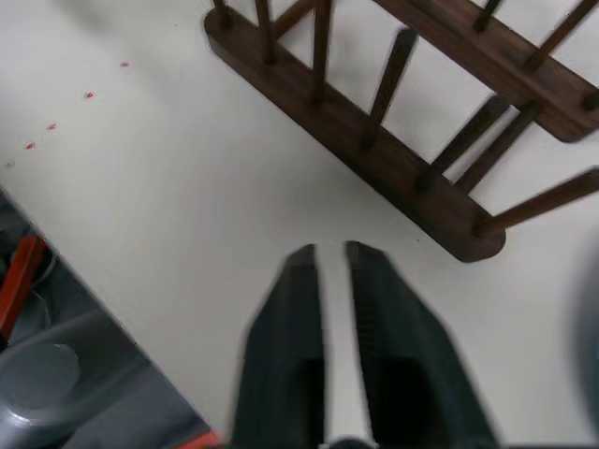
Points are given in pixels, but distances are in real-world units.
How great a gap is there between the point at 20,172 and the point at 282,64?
0.168 meters

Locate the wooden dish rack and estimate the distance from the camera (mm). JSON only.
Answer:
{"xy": [374, 159], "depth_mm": 207}

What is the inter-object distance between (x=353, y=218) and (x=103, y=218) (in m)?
0.141

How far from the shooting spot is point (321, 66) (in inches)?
7.61

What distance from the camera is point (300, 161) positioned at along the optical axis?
21.4 cm

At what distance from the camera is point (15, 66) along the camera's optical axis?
0.229 m

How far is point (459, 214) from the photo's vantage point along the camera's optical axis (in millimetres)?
198

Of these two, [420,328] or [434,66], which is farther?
[434,66]

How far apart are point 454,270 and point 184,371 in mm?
153

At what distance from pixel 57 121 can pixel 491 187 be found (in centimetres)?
25.9

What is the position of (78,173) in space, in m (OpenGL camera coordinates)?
(-0.127, 0.030, -0.214)

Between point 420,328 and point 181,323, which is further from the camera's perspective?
point 181,323

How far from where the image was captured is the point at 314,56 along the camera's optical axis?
18.9 cm

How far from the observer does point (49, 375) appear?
0.318 metres

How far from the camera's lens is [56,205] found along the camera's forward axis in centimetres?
21.0

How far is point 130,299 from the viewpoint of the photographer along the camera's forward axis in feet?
0.651

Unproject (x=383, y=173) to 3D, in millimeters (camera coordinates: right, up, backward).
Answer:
(49, 28, -205)
